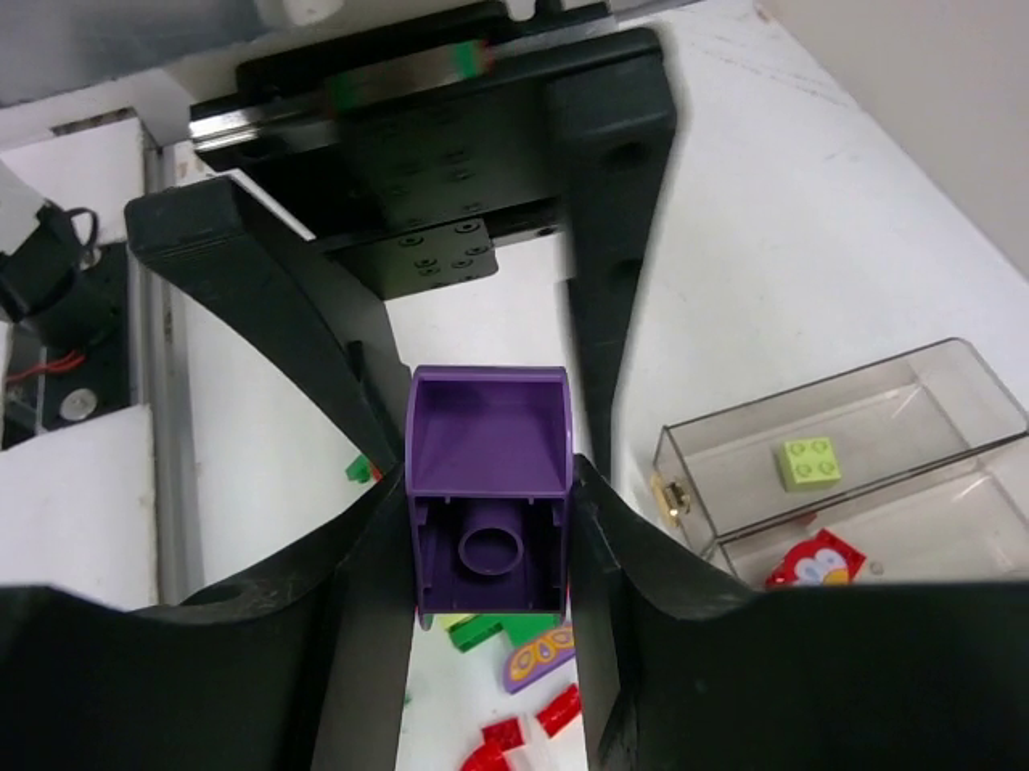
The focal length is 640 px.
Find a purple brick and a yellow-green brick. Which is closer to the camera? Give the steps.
Purple brick: at (486, 484), depth ≈ 12.4 cm
Yellow-green brick: at (807, 463), depth ≈ 44.1 cm
Depths: 12.4 < 44.1
Answer: purple brick
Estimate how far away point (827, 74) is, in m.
0.67
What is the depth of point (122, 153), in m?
0.69
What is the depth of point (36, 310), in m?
0.50
